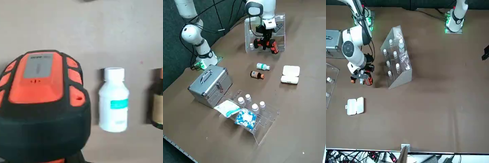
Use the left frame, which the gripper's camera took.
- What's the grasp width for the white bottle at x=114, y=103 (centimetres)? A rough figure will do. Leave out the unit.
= 4
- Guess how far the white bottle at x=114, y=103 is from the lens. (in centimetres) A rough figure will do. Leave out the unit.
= 24
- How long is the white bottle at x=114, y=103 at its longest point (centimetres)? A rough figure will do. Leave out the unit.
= 10
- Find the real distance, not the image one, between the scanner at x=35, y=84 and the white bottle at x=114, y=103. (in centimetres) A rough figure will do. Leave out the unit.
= 18
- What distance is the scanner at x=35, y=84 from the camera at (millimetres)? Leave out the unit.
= 92
